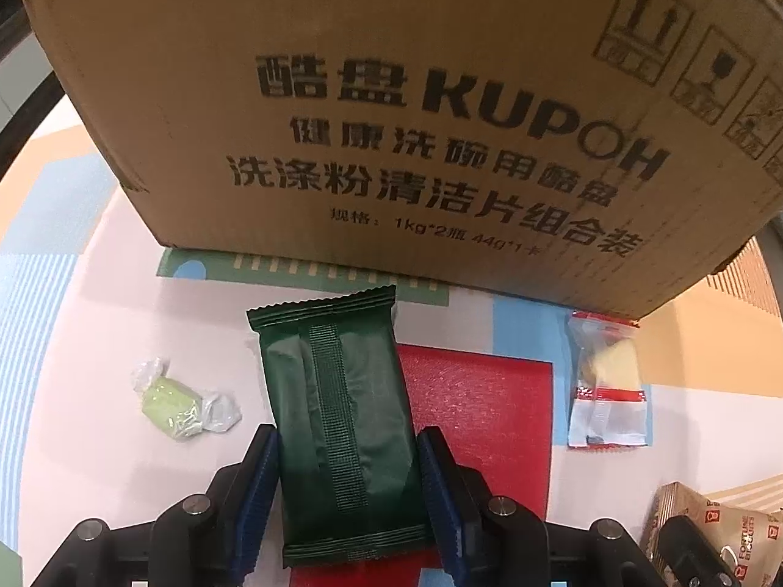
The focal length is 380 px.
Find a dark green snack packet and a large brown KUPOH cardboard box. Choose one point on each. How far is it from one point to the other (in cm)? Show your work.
Dark green snack packet: at (337, 413), depth ~ 11.8 cm
Large brown KUPOH cardboard box: at (414, 107), depth ~ 7.4 cm
Offset across the image ~ 7.9 cm
Depth offset = 11.8 - 7.4 = 4.4 cm
Total distance = sqrt(offset across the image**2 + depth offset**2) = sqrt(7.9**2 + 4.4**2) = 9.0 cm
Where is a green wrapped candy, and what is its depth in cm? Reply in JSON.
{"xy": [179, 406], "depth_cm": 13.2}
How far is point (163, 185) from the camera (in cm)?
11.3
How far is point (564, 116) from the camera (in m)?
0.064
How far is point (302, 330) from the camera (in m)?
0.128
